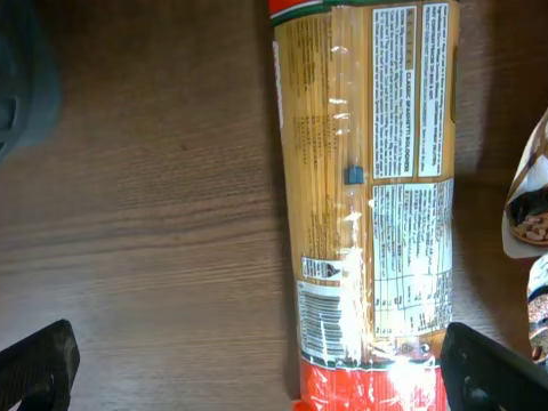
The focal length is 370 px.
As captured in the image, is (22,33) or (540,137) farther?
(22,33)

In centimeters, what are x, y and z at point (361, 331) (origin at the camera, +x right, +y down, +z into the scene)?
(4.5, 6.5, 19.4)

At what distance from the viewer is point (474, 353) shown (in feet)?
0.27

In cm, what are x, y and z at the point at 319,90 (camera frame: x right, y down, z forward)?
(2.1, -5.3, 17.2)

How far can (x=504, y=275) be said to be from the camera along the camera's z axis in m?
0.21

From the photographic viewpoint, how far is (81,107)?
0.23 meters

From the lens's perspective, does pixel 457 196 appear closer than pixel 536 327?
No

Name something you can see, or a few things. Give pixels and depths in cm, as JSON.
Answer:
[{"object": "pack", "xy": [371, 195], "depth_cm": 17.9}]

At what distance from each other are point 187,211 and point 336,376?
0.13 metres

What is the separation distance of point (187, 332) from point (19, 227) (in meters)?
0.14

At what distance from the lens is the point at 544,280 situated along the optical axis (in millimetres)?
161

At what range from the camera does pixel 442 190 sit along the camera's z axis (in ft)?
0.59

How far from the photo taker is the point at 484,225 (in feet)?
0.67

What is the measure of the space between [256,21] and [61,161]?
0.512 ft

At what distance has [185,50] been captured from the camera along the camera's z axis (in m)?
0.21

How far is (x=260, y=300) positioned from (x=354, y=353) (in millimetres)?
68

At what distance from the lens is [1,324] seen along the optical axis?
28.5 cm

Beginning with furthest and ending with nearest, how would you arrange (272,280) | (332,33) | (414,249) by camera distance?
(272,280) → (414,249) → (332,33)
